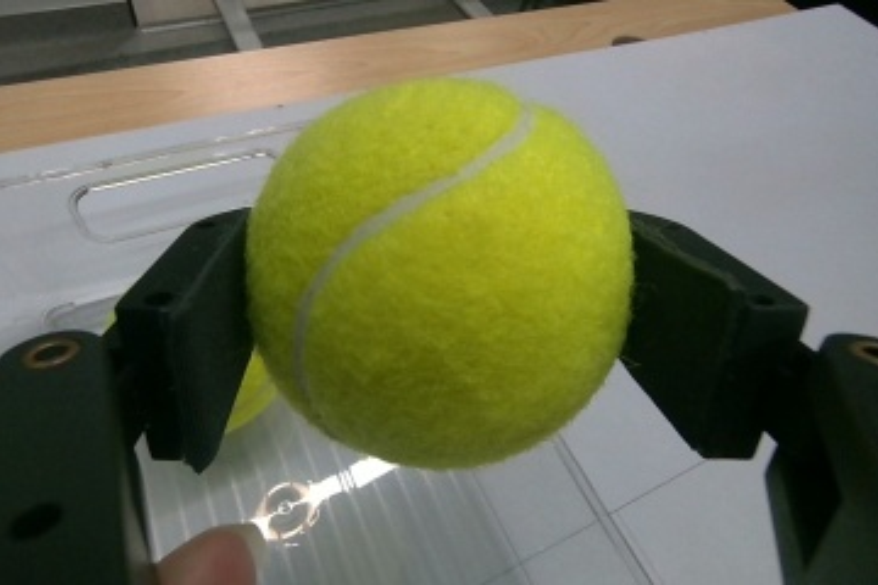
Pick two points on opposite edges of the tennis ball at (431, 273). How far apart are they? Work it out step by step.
Physical size ≈ 6.6 cm
Endpoints: (247, 273), (630, 273)
Size in the image = 630 − 247 = 383 px
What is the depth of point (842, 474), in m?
0.06
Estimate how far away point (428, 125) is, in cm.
8.1
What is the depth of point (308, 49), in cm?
43.0
